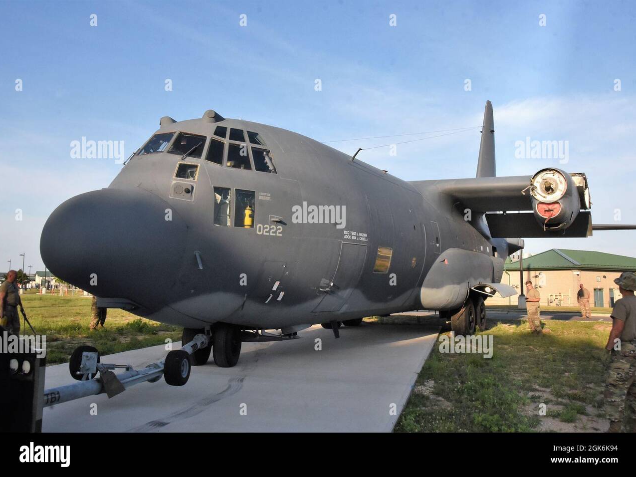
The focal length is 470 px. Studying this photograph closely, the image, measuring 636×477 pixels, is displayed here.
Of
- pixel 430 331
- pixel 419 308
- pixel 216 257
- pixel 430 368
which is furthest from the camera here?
pixel 430 331

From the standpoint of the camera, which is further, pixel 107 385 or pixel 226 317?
pixel 226 317

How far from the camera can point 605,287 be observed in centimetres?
3606

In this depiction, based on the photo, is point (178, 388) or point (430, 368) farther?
point (430, 368)

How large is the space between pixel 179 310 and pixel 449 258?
7160 millimetres

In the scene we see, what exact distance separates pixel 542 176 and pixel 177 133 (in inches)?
287

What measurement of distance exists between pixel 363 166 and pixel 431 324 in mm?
7879

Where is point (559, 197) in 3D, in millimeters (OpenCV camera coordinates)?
(4818, -821, 9328)

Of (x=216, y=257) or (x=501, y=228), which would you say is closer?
(x=216, y=257)

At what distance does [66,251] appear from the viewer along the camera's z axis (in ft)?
15.4

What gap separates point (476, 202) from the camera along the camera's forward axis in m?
13.0

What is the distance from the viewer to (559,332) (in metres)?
12.9

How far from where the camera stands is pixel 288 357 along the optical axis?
28.9 feet

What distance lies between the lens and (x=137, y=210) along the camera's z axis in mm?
5214

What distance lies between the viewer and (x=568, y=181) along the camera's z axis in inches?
368

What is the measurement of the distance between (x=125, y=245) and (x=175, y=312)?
134 cm

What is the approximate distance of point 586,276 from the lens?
35218 mm

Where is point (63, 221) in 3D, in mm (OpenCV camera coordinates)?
(-2598, -171, 4781)

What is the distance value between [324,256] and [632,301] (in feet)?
12.8

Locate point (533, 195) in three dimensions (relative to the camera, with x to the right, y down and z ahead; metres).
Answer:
(4.47, -0.88, 9.69)

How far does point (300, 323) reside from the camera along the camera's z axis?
25.2 ft

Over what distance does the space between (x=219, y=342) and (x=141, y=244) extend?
2.82 meters

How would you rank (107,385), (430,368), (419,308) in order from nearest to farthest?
(107,385), (430,368), (419,308)
